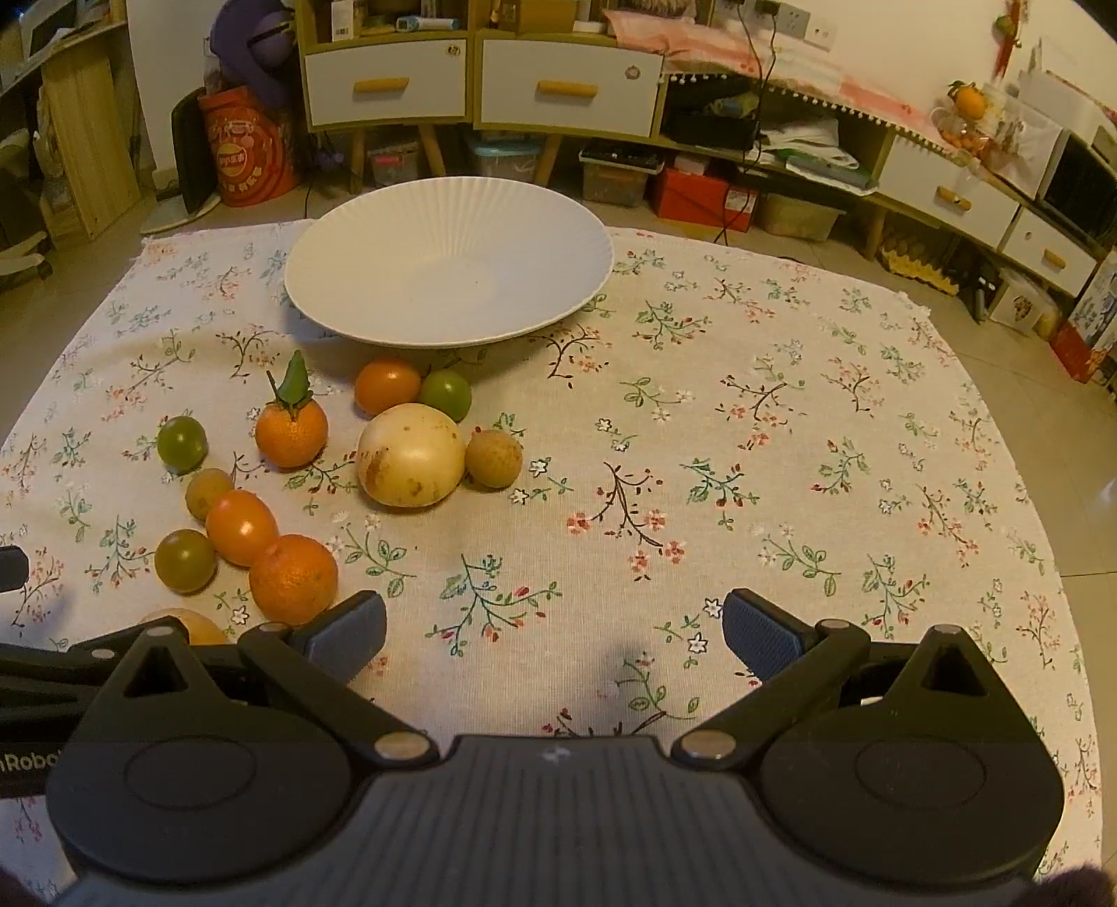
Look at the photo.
**Which is horizontally closer to the right edge of the image, the orange fruit at pixel (292, 580) or the tan round fruit at pixel (494, 455)?**
the tan round fruit

**A person faces the camera. To push the tan round fruit at pixel (494, 455) toward the orange fruit at pixel (292, 580), which way should they slide it, their left or right?**
right

